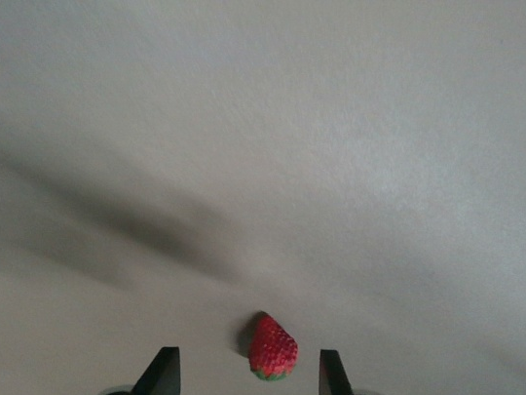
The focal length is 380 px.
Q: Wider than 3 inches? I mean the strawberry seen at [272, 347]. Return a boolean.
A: false
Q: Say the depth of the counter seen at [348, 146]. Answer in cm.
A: The counter seen at [348, 146] sits about 21.1 centimetres away.
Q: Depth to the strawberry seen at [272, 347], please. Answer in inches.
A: 8.6 inches, roughly.
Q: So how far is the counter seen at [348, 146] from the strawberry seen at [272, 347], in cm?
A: About 12.2 centimetres, straight-line.
